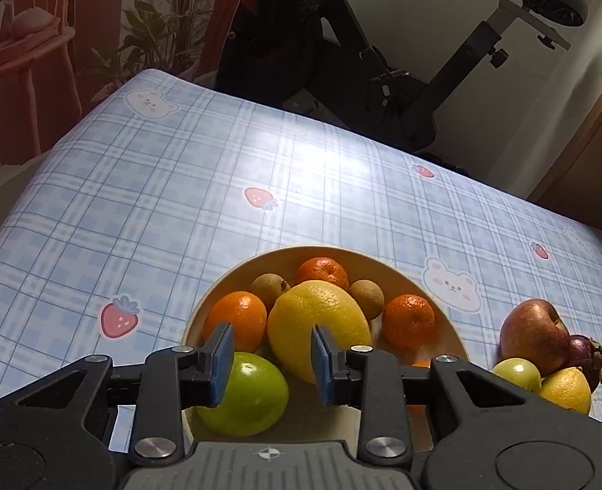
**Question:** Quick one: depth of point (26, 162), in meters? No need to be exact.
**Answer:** About 0.62 meters.

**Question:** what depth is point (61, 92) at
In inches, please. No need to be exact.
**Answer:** About 24 inches.

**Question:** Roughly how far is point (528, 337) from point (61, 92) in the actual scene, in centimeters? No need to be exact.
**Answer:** About 81 centimeters.

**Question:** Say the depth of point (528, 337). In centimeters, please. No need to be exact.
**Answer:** About 26 centimeters.

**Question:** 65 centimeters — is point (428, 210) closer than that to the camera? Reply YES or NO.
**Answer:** YES.

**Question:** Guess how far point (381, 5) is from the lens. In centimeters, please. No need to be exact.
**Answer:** About 108 centimeters.

